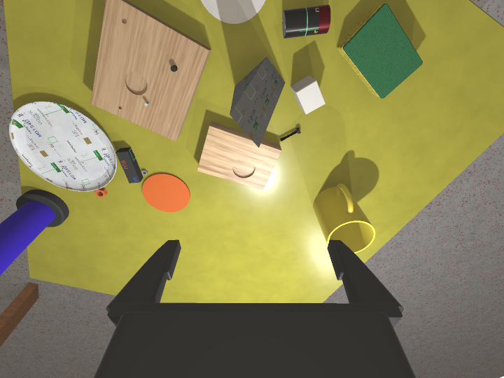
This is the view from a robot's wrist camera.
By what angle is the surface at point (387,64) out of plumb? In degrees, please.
90
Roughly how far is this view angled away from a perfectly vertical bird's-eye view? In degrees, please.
33
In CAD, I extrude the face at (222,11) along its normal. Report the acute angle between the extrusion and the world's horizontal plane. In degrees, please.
90
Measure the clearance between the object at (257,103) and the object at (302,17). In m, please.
0.03
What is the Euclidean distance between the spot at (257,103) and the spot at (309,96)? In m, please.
0.10
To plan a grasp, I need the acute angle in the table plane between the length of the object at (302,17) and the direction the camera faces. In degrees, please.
87
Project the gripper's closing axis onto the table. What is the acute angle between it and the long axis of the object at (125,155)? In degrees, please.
86
